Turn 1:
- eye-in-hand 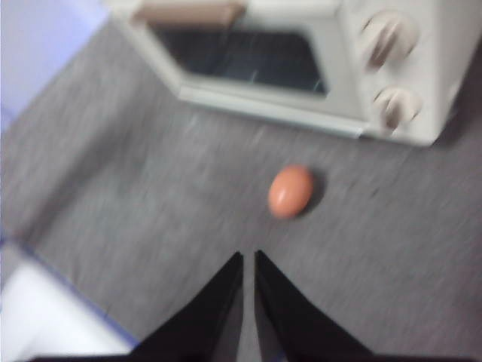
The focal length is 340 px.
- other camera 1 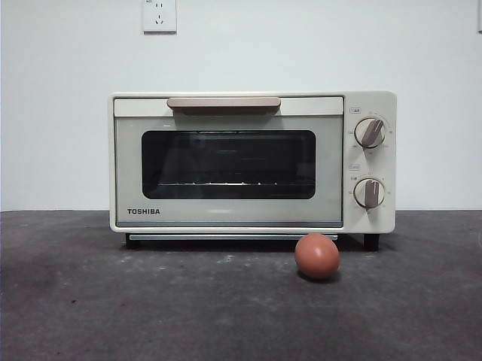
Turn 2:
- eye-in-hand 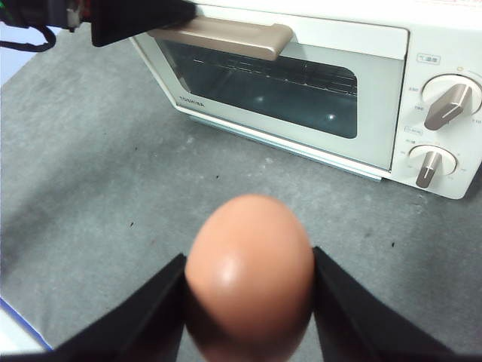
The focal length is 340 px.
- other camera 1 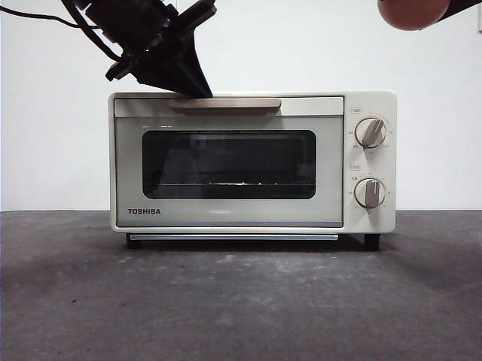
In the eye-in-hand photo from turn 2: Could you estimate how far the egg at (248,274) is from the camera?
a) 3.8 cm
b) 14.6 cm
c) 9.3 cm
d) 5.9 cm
c
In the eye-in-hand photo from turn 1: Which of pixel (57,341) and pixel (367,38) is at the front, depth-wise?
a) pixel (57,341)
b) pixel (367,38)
b
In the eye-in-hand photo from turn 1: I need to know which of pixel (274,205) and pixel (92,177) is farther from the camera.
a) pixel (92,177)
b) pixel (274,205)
a
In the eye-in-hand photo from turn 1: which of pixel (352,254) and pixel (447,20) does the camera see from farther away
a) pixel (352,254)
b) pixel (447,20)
a
